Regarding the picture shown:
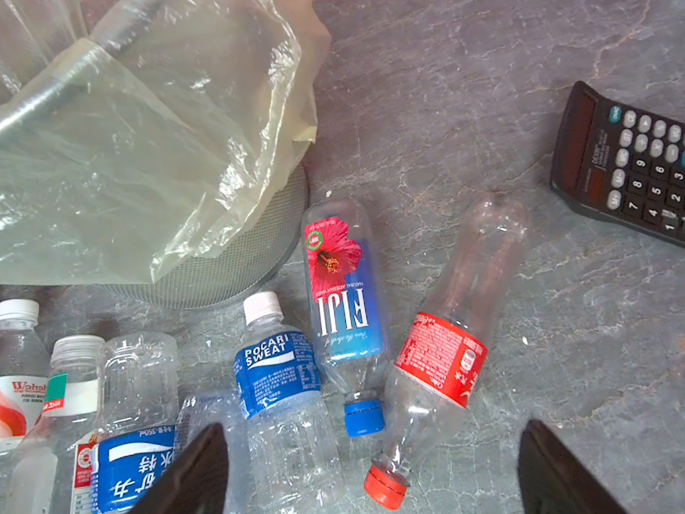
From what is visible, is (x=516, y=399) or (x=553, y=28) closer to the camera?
(x=516, y=399)

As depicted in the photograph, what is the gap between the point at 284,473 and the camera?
13.62 inches

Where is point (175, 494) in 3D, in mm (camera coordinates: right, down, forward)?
(-29, 39, 79)

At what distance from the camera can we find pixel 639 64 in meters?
0.412

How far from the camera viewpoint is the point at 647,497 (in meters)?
0.308

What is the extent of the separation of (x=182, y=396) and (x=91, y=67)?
1.035 feet

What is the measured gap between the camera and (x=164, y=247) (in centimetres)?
21.3

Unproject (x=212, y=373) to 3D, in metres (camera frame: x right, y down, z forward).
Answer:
(-0.121, 0.100, 0.406)

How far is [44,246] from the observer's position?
0.188 m

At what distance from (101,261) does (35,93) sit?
0.077 m

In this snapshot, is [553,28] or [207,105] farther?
[553,28]

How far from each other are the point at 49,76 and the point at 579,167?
391 millimetres

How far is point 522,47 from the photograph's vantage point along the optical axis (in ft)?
1.466

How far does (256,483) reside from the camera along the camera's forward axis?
1.129 feet

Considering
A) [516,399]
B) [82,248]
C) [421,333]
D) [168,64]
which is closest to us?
[168,64]

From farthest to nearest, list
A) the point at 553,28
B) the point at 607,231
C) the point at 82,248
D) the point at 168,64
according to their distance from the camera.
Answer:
the point at 553,28 > the point at 607,231 > the point at 82,248 > the point at 168,64

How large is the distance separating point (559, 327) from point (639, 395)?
74 millimetres

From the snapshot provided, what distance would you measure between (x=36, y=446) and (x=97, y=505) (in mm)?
95

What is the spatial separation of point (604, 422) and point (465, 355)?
0.430ft

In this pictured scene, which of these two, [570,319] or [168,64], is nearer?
[168,64]

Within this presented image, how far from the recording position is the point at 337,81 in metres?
0.483

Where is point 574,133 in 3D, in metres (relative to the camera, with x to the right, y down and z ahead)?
(0.221, -0.110, 0.365)

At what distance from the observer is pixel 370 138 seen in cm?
45.0
